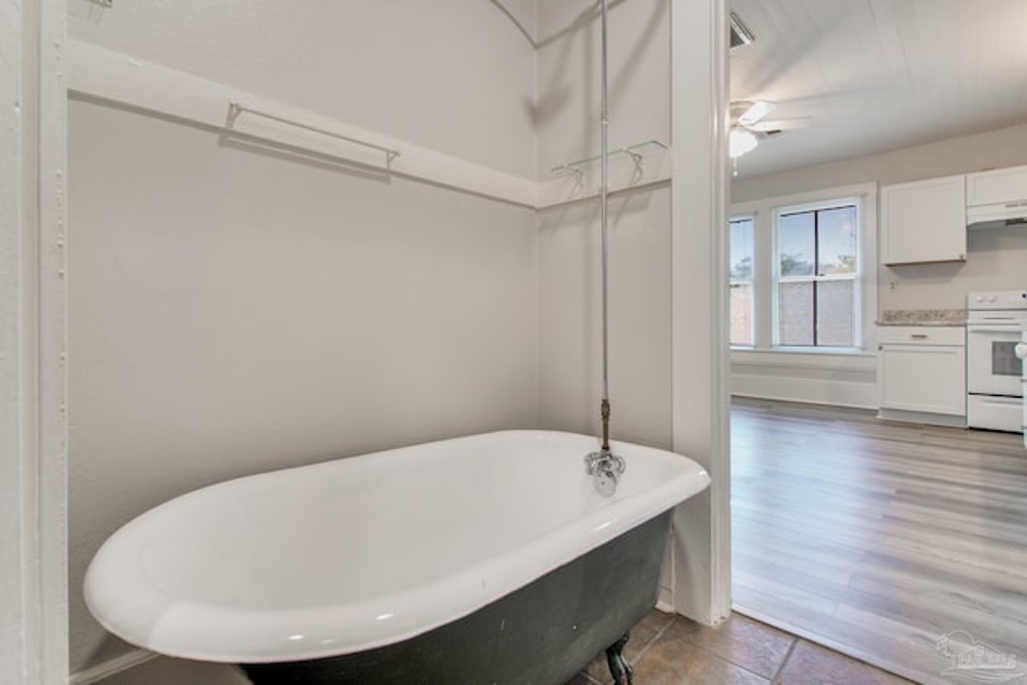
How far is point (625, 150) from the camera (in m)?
1.602
